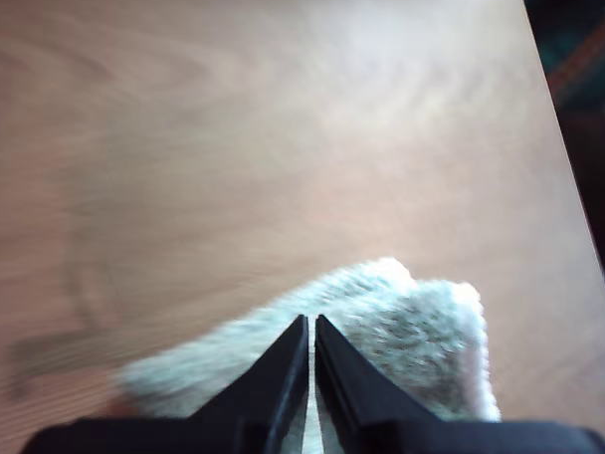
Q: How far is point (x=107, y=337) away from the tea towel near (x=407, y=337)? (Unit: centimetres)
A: Around 11.8 cm
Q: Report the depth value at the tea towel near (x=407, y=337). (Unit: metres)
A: Around 0.192 m
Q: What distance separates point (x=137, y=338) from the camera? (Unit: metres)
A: Around 0.162 m
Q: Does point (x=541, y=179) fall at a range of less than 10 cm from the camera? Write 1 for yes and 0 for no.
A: 0
